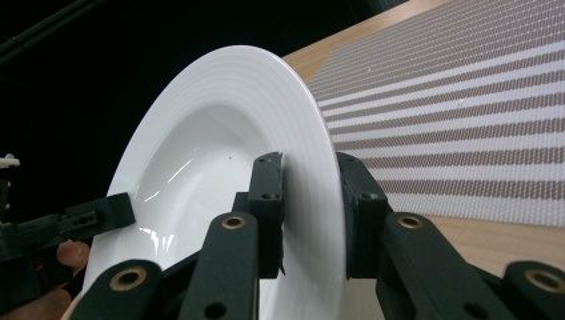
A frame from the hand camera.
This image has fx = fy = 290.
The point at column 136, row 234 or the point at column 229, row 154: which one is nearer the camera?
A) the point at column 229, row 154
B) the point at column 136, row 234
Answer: A)
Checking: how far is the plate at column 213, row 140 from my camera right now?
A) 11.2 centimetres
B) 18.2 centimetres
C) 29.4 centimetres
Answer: B)
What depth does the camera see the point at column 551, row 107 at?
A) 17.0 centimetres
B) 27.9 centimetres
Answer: A)
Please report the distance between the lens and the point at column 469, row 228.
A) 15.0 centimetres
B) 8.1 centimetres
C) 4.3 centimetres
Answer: A)
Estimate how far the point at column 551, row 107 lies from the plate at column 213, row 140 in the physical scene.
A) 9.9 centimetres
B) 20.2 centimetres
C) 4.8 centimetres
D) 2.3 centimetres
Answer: B)
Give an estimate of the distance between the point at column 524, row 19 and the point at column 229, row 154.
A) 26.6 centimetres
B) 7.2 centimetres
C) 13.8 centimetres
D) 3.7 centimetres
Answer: A)
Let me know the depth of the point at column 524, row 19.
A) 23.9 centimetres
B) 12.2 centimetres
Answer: A)
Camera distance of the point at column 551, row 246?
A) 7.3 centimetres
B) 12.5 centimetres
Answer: B)
